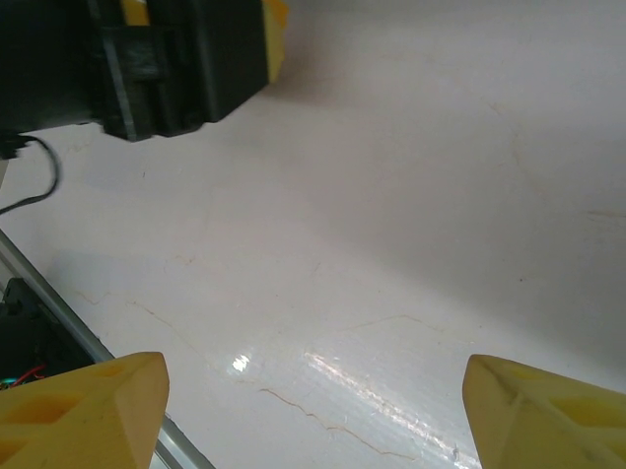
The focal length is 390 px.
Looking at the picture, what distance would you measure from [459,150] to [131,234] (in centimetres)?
27.2

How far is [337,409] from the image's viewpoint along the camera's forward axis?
0.668ft

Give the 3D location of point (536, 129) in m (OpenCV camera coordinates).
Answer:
(0.099, -0.046, 0.170)

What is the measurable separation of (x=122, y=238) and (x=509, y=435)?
336mm

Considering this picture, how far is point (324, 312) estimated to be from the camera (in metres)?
0.216

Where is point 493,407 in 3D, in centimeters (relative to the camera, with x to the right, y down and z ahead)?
(3.8, 3.6, 8.1)

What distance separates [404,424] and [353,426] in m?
0.028

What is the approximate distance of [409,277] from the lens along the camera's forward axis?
0.631 feet

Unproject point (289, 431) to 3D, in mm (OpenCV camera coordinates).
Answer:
(-13, 111, 218)

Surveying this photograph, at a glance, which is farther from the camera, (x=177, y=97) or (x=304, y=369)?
(x=304, y=369)

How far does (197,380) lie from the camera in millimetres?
263

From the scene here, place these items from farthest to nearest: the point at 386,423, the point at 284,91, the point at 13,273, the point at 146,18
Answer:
1. the point at 13,273
2. the point at 284,91
3. the point at 386,423
4. the point at 146,18

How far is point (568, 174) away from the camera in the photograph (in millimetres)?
161

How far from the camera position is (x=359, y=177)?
21.6 centimetres

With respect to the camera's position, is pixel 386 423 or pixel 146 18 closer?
pixel 146 18

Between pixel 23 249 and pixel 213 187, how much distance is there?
0.324m

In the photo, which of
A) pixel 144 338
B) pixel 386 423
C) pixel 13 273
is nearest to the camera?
pixel 386 423

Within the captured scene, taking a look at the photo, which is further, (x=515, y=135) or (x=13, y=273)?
(x=13, y=273)

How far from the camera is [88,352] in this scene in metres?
0.344

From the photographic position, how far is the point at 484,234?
0.176m

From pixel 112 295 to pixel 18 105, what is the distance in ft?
0.742

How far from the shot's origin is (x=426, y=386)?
7.11 inches

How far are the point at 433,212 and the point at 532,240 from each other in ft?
0.149
